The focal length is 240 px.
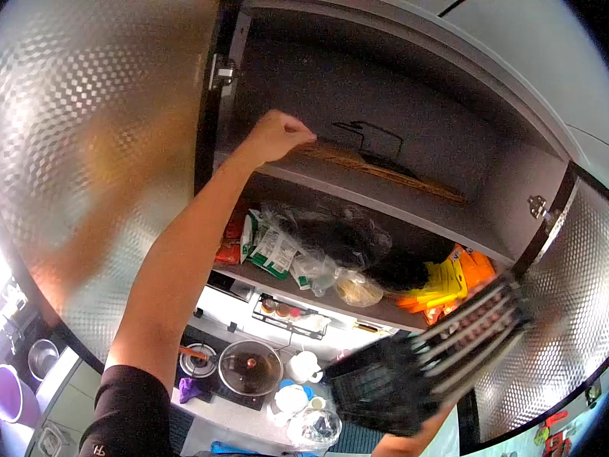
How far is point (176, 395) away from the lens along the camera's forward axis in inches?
34.11

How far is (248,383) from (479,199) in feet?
4.25

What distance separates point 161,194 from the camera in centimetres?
43.1

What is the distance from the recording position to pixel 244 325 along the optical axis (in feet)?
4.25

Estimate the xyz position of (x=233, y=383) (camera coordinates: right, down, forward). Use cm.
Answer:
(-35.6, 81.5, 99.4)

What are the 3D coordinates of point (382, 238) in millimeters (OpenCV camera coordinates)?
(227, 28, 657)

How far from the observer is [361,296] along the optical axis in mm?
544

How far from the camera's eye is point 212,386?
3.154 feet

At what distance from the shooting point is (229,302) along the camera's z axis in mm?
1439

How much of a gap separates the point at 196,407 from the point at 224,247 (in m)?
1.02

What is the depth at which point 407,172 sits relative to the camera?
1.720 ft

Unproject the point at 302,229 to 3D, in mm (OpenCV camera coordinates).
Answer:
(-6, 3, 610)

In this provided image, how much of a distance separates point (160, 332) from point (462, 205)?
69.9cm

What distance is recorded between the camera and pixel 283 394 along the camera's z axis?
0.85 meters

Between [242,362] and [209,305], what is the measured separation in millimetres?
437

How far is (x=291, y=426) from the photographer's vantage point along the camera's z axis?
82.2 cm
